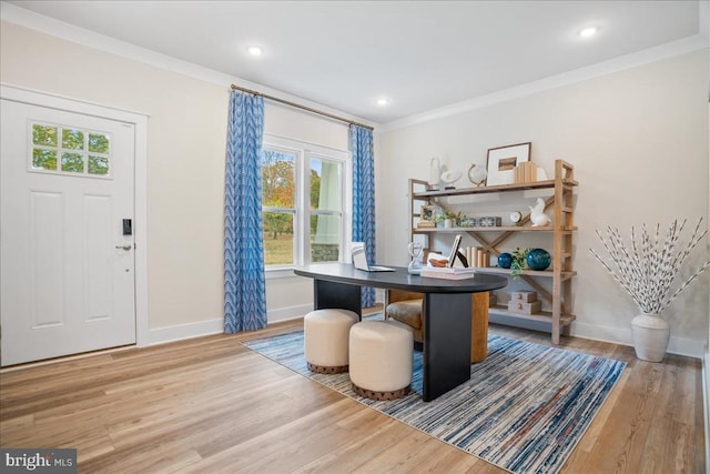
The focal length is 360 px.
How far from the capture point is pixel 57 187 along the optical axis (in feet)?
9.53

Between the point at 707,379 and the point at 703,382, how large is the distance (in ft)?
0.98

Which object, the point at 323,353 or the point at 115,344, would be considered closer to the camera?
the point at 323,353

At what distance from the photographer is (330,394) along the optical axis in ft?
7.70

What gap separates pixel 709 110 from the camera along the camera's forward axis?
2.79 meters

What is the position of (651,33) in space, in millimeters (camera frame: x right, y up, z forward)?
(2455, 1679, 2982)

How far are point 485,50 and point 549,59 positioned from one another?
2.28 feet

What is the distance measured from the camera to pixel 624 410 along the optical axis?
2.15 m

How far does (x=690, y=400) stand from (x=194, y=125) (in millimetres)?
4507

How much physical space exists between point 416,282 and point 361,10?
2.08m

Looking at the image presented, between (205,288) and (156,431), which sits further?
(205,288)

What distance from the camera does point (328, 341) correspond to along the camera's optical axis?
8.79 feet

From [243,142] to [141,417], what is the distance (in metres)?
2.75

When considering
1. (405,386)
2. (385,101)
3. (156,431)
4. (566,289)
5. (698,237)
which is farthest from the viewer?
(385,101)

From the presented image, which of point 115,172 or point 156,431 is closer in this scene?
point 156,431

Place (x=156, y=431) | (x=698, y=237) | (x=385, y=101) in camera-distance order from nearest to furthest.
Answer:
(x=156, y=431)
(x=698, y=237)
(x=385, y=101)

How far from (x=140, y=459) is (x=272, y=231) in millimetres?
2929

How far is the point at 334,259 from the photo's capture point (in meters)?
5.09

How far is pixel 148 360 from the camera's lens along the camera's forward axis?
9.77 feet

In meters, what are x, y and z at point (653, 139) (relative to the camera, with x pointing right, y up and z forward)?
(2.69, 0.88, 3.25)

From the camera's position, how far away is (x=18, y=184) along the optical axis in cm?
275

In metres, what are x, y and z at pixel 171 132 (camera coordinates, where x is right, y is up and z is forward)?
(-1.78, 1.01, 3.49)

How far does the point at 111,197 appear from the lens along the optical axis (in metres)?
3.16
